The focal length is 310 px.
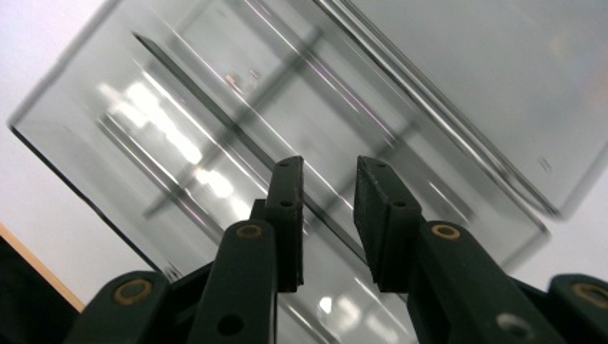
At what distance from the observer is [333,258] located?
0.169m

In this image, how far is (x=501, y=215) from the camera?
162 mm

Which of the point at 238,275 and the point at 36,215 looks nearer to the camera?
the point at 238,275

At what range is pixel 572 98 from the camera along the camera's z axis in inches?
6.06

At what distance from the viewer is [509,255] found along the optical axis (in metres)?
0.164

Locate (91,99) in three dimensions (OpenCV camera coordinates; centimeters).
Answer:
(-11.6, -3.9, 16.8)

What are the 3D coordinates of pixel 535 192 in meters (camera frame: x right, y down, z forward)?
(0.120, 0.011, 0.160)

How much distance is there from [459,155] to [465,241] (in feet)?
0.353

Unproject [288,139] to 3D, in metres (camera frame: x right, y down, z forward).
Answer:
(-0.008, -0.017, 0.163)

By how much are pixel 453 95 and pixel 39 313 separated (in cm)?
26.9

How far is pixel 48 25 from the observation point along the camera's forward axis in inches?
6.53

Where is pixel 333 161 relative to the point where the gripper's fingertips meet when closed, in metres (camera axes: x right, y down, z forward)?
(0.007, -0.012, 0.051)

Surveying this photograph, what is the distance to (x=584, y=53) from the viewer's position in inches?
5.95

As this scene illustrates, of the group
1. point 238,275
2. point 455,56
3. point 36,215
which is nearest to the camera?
point 238,275

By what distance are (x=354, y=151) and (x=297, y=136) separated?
31 millimetres

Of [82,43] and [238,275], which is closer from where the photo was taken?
[238,275]

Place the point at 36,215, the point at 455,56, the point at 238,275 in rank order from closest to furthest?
the point at 238,275, the point at 455,56, the point at 36,215

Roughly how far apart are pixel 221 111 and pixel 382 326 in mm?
146

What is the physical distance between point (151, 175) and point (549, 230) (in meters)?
0.214

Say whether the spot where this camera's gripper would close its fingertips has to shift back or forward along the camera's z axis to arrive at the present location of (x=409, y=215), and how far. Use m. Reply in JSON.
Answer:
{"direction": "back", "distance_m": 0.041}

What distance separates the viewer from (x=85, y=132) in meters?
0.171

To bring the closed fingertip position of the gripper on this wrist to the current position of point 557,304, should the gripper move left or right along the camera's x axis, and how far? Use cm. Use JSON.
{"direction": "right", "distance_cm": 3.5}

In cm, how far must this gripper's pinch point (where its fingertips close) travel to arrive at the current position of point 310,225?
6.0

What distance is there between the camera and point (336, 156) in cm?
16.3

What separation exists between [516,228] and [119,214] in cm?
21.6

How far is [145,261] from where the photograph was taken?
17.6 cm
